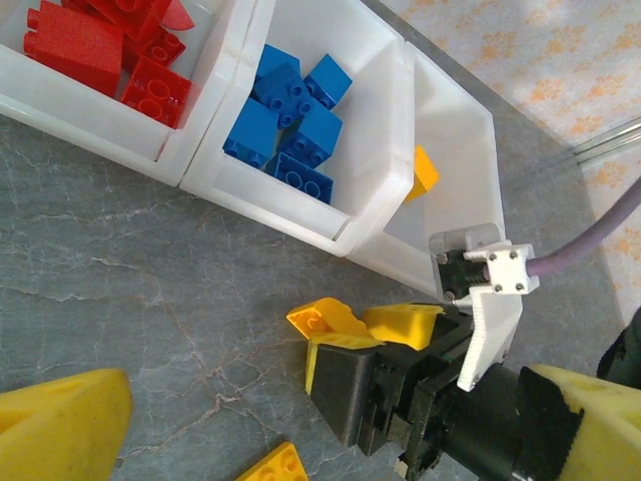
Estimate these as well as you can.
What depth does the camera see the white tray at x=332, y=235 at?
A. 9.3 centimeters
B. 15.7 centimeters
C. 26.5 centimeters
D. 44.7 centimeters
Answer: C
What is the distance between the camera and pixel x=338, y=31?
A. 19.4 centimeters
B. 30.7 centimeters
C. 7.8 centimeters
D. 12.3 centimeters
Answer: B
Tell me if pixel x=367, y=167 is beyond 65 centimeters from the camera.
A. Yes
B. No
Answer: B
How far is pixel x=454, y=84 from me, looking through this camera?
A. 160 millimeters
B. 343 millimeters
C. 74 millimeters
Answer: B
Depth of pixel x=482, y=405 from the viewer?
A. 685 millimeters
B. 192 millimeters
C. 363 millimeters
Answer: B
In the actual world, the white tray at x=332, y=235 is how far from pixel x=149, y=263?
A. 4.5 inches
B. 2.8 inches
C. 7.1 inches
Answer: A
